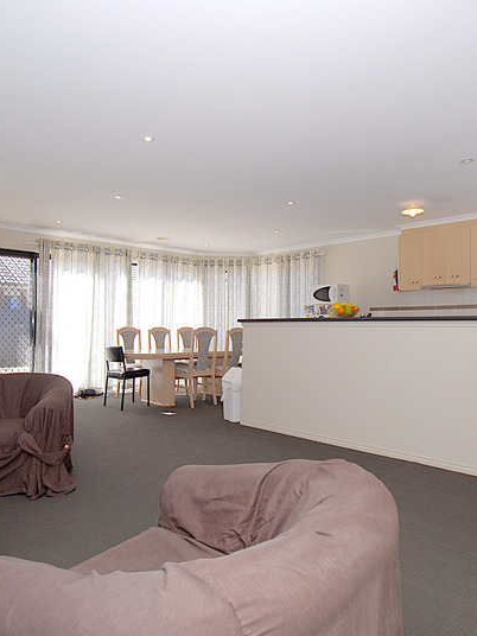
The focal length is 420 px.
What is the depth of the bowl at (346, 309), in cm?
396.6
